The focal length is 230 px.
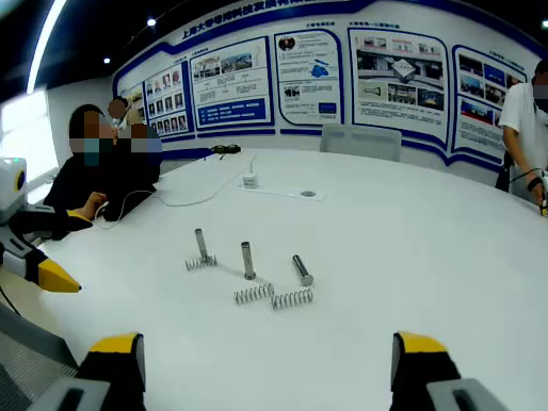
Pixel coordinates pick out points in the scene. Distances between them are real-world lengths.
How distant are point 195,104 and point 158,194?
2534 millimetres

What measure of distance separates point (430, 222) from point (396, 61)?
6.355 ft

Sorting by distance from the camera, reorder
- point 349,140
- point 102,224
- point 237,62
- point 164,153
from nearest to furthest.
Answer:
point 102,224 → point 349,140 → point 237,62 → point 164,153

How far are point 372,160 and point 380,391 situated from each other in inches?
39.43

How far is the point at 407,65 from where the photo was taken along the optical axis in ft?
4.904

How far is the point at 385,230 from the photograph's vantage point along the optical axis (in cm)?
40.9

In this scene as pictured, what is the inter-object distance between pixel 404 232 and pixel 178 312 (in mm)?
428

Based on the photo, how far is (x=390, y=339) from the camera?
19.5cm

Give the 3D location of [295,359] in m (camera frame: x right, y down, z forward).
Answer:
(0.023, 0.155, 0.188)

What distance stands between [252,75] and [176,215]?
2279 mm

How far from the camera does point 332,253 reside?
0.353 m

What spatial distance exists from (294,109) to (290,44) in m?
0.747

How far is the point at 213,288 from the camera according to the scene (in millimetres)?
292

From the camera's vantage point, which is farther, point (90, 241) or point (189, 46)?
point (189, 46)

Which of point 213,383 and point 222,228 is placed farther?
point 222,228

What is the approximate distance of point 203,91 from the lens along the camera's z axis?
2.577m

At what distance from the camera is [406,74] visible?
5.053 ft

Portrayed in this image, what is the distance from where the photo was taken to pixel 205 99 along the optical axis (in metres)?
2.627

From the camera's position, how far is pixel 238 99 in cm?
244.0

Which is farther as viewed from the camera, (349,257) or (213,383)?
(349,257)

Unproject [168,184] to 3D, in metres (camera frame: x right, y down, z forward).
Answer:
(-0.393, -0.086, 0.777)

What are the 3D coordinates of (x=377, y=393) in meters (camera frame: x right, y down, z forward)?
(0.102, 0.174, 0.138)

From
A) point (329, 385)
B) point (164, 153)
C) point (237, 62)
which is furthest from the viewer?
point (164, 153)
